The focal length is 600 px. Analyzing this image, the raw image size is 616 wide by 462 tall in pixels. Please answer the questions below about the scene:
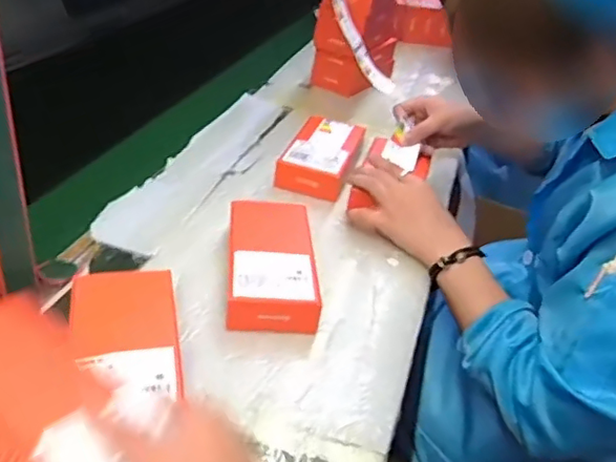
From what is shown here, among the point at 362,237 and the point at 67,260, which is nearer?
the point at 67,260

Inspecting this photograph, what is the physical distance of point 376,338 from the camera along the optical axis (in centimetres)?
64.6

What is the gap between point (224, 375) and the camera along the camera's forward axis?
0.563 meters

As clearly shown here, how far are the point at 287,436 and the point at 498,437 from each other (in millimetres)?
382

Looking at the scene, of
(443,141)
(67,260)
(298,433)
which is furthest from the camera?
(443,141)

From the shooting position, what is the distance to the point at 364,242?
2.644 ft

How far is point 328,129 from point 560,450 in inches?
22.64

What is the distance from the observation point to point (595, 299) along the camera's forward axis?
1.858ft

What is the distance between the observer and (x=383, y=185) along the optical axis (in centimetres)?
79.4

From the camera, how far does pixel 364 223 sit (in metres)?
0.809

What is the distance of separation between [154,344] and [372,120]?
0.792 meters

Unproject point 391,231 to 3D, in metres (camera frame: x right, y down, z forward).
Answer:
(0.109, 0.001, 0.788)

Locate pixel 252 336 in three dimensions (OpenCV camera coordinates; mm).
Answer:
(-57, 107, 614)

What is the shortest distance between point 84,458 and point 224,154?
2.210ft

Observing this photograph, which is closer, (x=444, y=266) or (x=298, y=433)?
(x=298, y=433)

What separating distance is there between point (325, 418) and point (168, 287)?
0.194m

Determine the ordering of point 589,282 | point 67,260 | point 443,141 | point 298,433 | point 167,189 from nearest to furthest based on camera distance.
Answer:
point 298,433, point 589,282, point 67,260, point 167,189, point 443,141

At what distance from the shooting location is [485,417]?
0.788 m

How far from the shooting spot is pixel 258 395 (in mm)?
551

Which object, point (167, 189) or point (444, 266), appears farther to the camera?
point (167, 189)

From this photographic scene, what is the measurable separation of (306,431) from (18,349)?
26.6 cm

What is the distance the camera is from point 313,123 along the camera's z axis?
998mm

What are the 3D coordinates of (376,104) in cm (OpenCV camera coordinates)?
(13.5, -25.0, 119.9)
